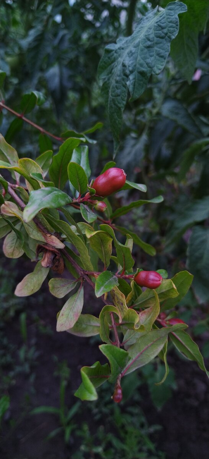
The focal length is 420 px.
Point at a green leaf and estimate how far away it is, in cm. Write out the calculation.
Location: (148, 347)
Opposite edges: (121, 373), (183, 323)
Size in the image = √((183 - 121)² + (373 - 323)²) = 80 px
Actual size ≈ 5.2 cm
Distance from the camera = focal length · actual size / size in the image = 420 · 5.2 / 80 = 27.3 cm
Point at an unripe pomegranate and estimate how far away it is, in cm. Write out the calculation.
Location: (109, 181)
Opposite edges: (95, 191), (124, 171)
Size in the image = √((124 - 95)² + (191 - 171)²) = 35 px
Actual size ≈ 2.4 cm
Distance from the camera = focal length · actual size / size in the image = 420 · 2.4 / 35 = 28.8 cm
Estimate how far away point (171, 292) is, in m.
0.285
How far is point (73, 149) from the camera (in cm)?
30.9
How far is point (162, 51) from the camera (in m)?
0.310
